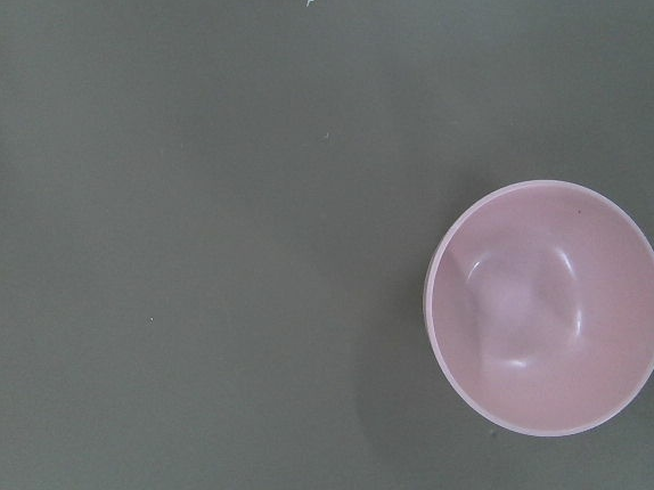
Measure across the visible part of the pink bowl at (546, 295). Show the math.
Actual size ≈ 13.6 cm
Edges: (490, 195), (602, 420)
Size in pixels = √((602 − 490)² + (420 − 195)²) = 251 px
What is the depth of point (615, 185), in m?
0.34
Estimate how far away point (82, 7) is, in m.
0.31
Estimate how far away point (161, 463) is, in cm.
30.7
